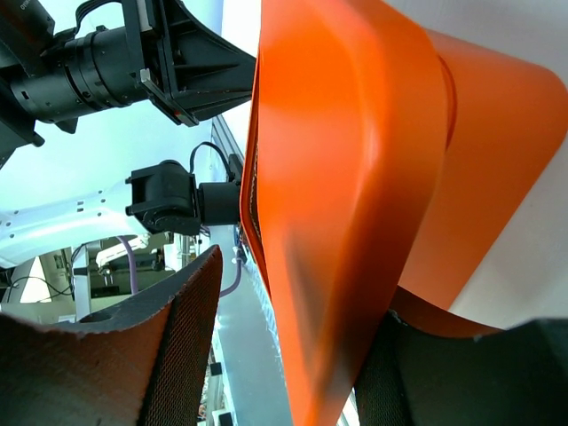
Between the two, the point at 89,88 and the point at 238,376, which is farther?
the point at 238,376

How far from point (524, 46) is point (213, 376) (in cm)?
86.8

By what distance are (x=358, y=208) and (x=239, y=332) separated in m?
0.587

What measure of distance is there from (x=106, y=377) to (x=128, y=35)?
0.879 feet

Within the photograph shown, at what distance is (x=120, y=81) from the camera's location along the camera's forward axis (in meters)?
0.271

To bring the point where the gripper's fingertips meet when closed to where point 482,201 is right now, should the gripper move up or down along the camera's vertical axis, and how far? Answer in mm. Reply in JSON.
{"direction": "up", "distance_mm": 22}

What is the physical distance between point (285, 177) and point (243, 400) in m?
0.591

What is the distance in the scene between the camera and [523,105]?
10.6cm

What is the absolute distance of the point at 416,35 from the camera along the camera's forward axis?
6.5 centimetres

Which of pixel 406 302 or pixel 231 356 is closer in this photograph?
pixel 406 302

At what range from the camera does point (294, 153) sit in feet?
0.376

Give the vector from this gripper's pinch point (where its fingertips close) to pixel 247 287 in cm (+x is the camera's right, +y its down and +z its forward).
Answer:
(-5.7, 10.0, 39.5)

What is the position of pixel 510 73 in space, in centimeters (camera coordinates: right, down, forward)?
(7.0, -4.3, 10.7)

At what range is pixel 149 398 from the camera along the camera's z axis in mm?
70

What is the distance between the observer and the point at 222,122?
26.16 inches

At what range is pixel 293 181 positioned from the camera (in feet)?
0.385

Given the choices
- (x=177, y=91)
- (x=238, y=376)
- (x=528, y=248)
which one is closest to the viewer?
(x=528, y=248)

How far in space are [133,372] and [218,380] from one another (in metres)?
0.856

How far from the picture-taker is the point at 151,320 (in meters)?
0.071

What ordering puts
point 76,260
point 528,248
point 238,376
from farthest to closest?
point 76,260, point 238,376, point 528,248

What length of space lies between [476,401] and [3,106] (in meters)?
0.348

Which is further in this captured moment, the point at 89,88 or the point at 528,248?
the point at 89,88

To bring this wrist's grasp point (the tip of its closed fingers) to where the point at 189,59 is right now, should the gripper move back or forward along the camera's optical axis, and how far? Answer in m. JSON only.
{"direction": "forward", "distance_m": 0.125}

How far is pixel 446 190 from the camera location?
4.48 inches

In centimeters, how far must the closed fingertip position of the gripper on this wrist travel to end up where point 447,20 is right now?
13.6

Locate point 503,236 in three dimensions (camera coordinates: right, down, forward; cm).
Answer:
(9.0, 1.0, 14.2)

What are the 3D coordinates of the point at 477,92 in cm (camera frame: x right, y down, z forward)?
(5.6, -3.5, 10.0)
